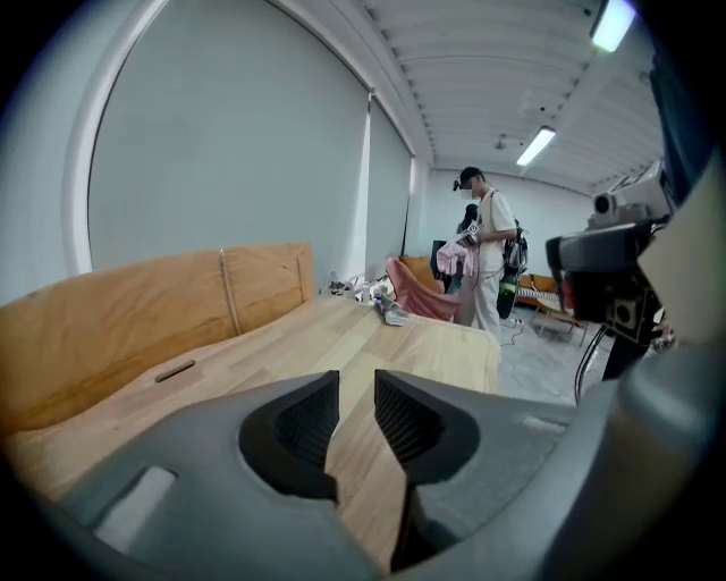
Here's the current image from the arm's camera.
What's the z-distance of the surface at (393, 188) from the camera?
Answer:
2.24 metres.
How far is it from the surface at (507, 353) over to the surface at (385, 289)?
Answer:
1.67 metres.
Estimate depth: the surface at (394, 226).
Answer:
2.56 metres.
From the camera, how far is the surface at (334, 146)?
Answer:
1.07 metres.
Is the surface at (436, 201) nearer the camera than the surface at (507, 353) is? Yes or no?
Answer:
No.
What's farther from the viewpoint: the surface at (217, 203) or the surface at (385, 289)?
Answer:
The surface at (385, 289).
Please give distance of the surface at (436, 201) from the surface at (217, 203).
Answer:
4.22 metres.
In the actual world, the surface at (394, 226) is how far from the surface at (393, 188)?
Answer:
0.57 metres.
